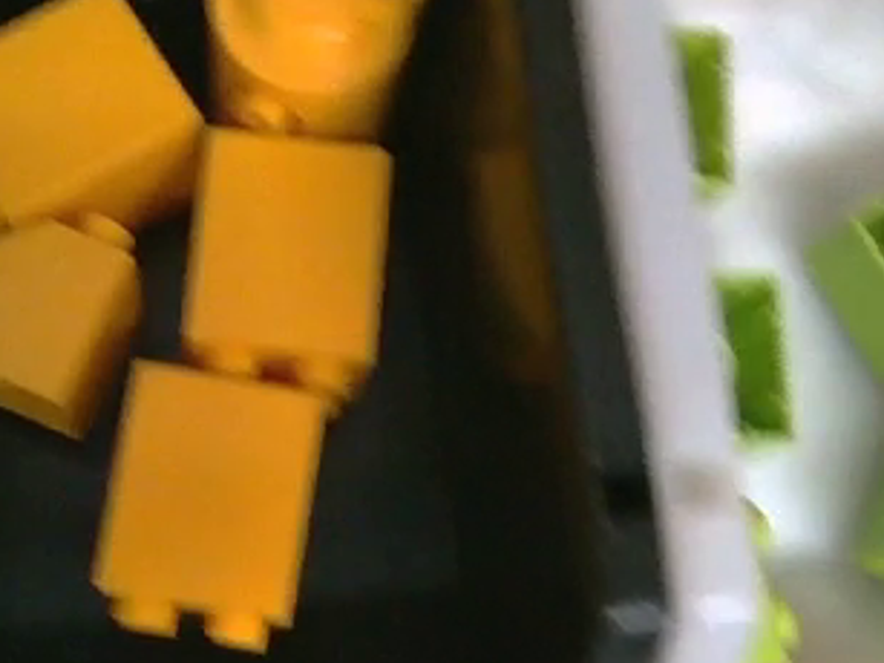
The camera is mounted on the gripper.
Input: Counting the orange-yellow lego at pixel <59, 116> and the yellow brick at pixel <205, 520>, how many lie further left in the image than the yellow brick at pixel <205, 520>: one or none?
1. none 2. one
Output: 2
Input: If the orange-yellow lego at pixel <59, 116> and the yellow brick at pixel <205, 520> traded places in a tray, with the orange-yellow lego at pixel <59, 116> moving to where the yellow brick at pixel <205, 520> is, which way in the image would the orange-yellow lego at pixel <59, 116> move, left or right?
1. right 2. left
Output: 1
